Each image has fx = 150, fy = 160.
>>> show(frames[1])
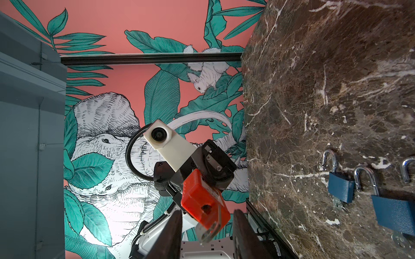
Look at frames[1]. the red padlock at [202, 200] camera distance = 11.5 centimeters
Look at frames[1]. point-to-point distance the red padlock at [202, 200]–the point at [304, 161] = 31.9 centimeters
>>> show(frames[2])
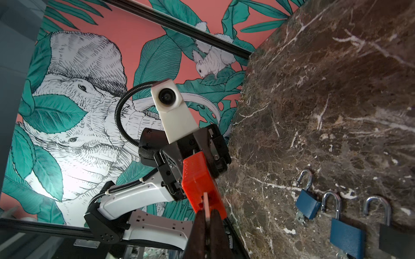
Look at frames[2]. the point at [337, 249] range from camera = 21.9 centimeters
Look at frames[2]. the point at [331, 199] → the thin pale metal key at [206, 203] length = 26.8 centimeters
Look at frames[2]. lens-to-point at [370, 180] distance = 20.2 centimeters
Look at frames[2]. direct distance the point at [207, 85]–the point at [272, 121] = 43.8 centimeters
